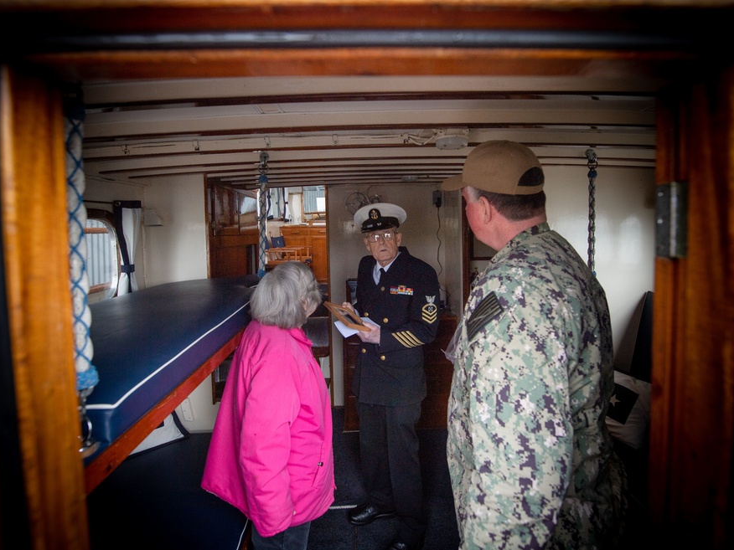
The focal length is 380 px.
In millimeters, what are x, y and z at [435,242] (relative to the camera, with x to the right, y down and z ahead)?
(882, -424, 4918)

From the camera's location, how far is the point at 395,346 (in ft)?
8.99

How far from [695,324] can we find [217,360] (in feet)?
6.17

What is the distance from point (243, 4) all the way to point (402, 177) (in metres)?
3.54

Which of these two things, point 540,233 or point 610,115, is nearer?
point 540,233

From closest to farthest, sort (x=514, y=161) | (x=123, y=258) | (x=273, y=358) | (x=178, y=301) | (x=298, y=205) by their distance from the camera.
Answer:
(x=514, y=161), (x=273, y=358), (x=178, y=301), (x=123, y=258), (x=298, y=205)

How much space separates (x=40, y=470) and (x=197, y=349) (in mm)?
984

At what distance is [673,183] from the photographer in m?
0.80

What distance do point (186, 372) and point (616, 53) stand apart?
166 centimetres

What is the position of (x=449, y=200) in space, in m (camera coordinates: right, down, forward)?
(0.96, -0.88, 4.45)

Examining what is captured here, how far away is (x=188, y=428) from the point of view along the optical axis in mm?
3903

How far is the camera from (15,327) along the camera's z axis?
61cm

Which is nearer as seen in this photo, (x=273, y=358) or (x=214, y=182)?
(x=273, y=358)

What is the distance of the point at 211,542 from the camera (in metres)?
1.88

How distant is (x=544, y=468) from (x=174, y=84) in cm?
184

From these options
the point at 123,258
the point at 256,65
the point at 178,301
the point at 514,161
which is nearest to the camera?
the point at 256,65

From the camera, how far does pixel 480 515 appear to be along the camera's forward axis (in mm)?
1058

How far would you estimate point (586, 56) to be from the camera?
0.68m

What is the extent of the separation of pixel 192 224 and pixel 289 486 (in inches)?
108

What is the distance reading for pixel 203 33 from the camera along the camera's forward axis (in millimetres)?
631

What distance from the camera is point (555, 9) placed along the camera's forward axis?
2.04 ft

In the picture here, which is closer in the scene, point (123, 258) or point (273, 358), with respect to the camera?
point (273, 358)

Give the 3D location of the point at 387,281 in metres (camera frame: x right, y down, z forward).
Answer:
(0.16, 0.05, 2.99)
